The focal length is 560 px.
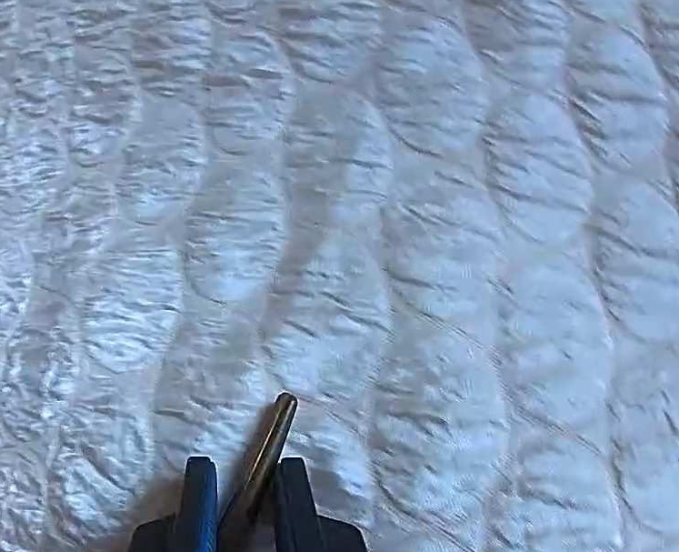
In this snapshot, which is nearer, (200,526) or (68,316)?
(200,526)

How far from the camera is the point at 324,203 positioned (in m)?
0.15

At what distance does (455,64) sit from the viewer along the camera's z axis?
0.15 metres

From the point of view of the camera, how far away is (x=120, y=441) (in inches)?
5.11

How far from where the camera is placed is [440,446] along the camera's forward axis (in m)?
0.12

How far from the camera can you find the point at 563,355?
4.92 inches

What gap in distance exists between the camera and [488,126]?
0.488 ft

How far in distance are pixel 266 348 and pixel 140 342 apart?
36mm

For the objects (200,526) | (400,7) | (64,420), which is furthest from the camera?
(400,7)

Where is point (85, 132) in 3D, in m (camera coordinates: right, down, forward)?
(-0.086, -0.052, 0.178)

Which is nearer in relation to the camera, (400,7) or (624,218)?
(624,218)

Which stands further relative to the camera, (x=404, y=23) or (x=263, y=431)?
(x=404, y=23)

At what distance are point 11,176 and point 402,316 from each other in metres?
0.15

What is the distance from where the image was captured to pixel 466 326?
0.13 m

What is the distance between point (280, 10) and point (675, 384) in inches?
6.02

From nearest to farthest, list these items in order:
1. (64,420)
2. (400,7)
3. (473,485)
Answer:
(473,485) < (64,420) < (400,7)

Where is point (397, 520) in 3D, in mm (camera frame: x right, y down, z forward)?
(14, 51, 112)

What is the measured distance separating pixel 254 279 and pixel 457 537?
0.08 m

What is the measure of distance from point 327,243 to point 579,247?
0.218 feet

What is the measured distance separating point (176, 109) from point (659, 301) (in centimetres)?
15.3

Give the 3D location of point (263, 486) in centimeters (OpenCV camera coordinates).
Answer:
(-1.6, 4.7, 11.9)

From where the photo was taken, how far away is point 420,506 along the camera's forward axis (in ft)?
0.37

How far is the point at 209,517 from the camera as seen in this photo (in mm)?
93
